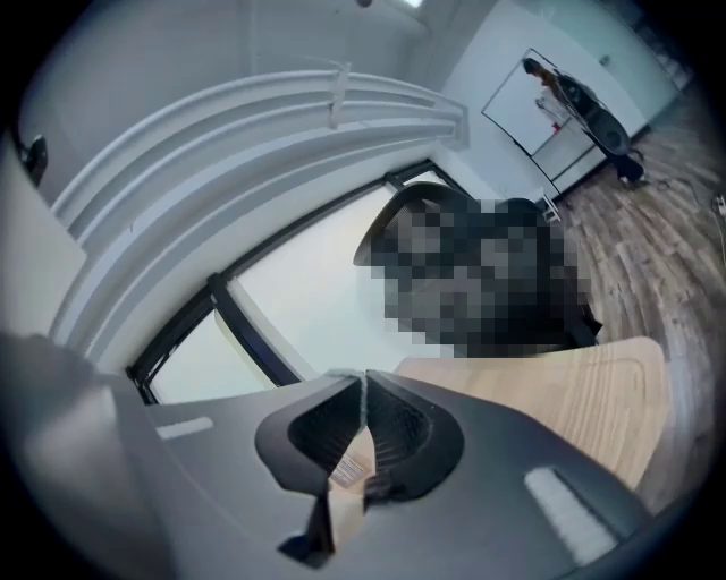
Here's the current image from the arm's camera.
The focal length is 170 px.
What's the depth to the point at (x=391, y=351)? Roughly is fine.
103 cm.
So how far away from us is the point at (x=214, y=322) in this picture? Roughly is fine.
80 cm.
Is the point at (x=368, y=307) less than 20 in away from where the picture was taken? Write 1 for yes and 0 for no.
0
